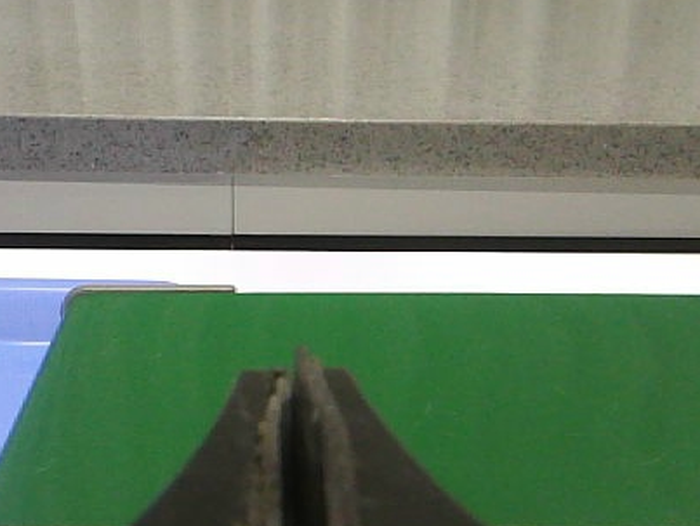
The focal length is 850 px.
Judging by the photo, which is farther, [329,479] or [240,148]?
[240,148]

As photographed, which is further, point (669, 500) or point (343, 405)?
point (669, 500)

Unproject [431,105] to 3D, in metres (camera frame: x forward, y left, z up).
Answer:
(0.586, -0.056, 0.109)

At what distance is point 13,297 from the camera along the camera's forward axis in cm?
46.3

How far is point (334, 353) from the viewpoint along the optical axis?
354 mm

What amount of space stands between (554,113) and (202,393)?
0.352 meters

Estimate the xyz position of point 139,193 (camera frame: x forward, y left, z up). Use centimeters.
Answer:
(57.5, 14.4, 4.8)

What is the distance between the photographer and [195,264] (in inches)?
22.08

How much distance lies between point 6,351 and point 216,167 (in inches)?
7.25

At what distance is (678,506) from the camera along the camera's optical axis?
11.26 inches

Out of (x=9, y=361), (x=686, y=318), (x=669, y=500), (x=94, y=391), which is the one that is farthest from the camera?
(x=9, y=361)

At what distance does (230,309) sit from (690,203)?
372 millimetres

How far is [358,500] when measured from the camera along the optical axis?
8.3cm

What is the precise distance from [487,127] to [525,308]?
203mm

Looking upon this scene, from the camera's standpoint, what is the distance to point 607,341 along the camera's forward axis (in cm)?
36.9

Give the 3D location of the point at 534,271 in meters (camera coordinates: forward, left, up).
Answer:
(0.558, -0.118, -0.005)

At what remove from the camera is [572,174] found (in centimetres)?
58.5

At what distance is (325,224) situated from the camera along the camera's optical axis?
0.598m

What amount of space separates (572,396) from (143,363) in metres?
0.168

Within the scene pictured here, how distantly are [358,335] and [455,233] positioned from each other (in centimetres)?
25.7

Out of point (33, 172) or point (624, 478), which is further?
point (33, 172)

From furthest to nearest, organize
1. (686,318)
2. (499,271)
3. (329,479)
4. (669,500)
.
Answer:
(499,271)
(686,318)
(669,500)
(329,479)

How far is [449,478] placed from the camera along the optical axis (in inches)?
11.46
